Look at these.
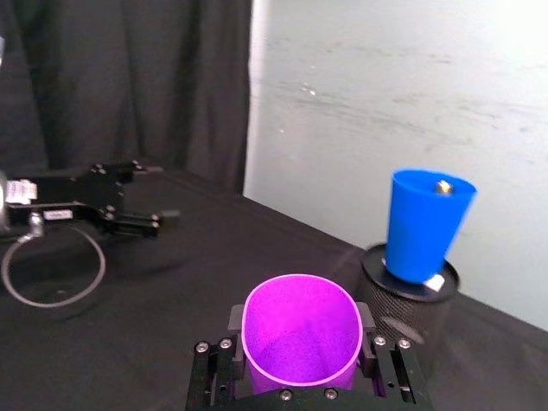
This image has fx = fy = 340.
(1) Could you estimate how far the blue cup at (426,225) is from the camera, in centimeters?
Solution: 25.2
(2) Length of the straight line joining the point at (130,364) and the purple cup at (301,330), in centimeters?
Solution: 20.4
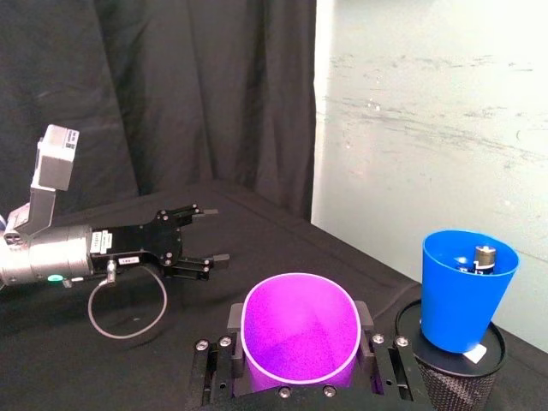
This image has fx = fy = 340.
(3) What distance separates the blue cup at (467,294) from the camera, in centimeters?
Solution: 23.0
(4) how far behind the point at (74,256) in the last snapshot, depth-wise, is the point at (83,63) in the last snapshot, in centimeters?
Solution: 30.4
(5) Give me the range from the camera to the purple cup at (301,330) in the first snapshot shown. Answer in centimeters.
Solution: 17.2
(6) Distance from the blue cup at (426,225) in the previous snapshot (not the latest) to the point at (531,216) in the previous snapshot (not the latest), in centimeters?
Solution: 51.4
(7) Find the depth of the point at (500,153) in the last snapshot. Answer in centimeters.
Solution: 63.0
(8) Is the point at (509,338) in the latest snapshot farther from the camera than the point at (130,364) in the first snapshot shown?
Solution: Yes
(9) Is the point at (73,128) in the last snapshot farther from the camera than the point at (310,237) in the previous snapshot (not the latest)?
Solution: Yes
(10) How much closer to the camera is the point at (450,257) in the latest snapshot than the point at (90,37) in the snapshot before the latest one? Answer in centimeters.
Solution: 39.6
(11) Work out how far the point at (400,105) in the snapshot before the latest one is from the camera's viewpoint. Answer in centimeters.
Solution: 72.0
